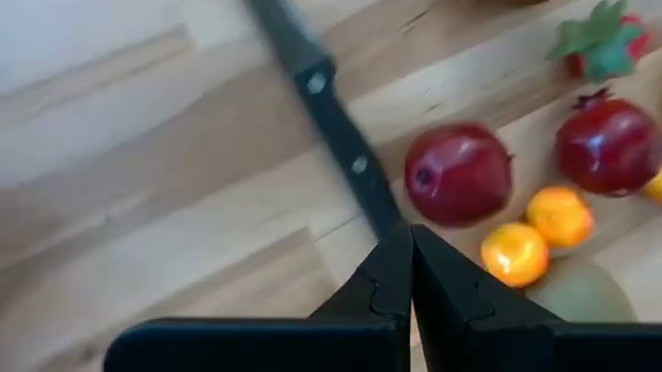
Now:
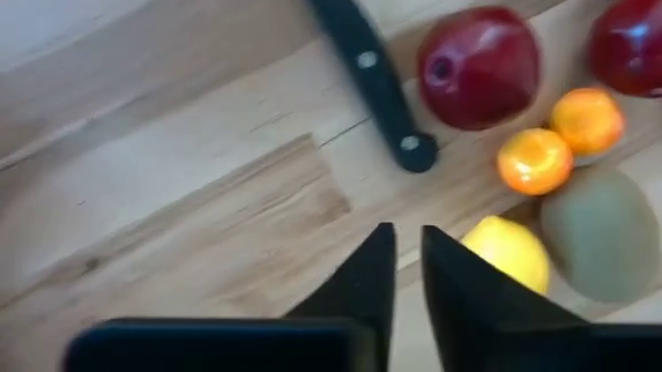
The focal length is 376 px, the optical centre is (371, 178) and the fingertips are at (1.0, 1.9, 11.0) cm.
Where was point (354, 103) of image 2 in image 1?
[347, 201]
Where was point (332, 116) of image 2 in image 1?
[327, 212]
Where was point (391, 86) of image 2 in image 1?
[380, 186]
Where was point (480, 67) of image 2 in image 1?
[457, 175]
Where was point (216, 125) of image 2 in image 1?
[221, 221]
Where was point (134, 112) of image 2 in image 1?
[147, 210]
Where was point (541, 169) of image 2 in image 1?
[520, 262]
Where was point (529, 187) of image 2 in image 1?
[512, 279]
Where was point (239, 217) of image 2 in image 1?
[237, 306]
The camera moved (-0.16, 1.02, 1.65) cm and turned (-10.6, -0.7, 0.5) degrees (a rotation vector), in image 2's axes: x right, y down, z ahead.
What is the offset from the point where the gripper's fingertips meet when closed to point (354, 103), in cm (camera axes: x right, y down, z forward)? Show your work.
In image 1: (347, 201)
Lens distortion: small
Corrected for the turn = (347, 201) rotated by (10.6, 0.7, -0.5) degrees = (351, 131)
Parallax in y = 131 - 103 = 28 px
Pixels from centre = 131 - 178 = -47 px
Depth = (focal length · move down - pixels from centre · move ahead) / parallax = (376 · 1.02 - (-47) · 1.65) / 28 = (383.52 - (-77.55)) / 28 = 461.07 / 28 = 16.5 cm
Right of the camera = (x - centre x) · depth / focal length = (354 - 371) · 16.5 / 376 = -0.7 cm
Down from the camera = (y - centre y) · depth / focal length = (103 - 178) · 16.5 / 376 = -3.3 cm
Offset = (right, down, depth) - fingertips = (-0.7, -3.3, 16.5) - (1.0, 1.9, 11.0) = (-1.7, -5.2, 5.5) cm
Between the fingers? no
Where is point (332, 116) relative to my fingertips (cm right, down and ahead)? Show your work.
In image 1: (327, 212)
Lens distortion: small
Corrected for the turn = (327, 212) rotated by (10.6, 0.7, -0.5) degrees = (332, 143)
Parallax in y = 143 - 116 = 27 px
Pixels from centre = 143 - 178 = -35 px
Depth = (focal length · move down - pixels from centre · move ahead) / parallax = (376 · 1.02 - (-35) · 1.65) / 27 = (383.52 - (-57.75)) / 27 = 441.27 / 27 = 16.3 cm
Right of the camera = (x - centre x) · depth / focal length = (332 - 371) · 16.3 / 376 = -1.7 cm
Down from the camera = (y - centre y) · depth / focal length = (116 - 178) · 16.3 / 376 = -2.7 cm
Offset = (right, down, depth) - fingertips = (-1.7, -2.7, 16.3) - (1.0, 1.9, 11.0) = (-2.7, -4.6, 5.3) cm
Between the fingers? no
